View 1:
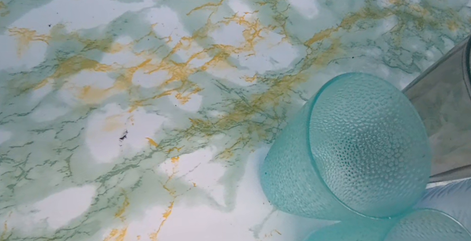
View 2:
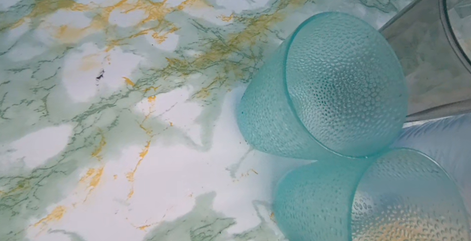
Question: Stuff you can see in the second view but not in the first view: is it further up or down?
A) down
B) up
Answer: A

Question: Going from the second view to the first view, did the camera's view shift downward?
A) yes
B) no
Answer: B

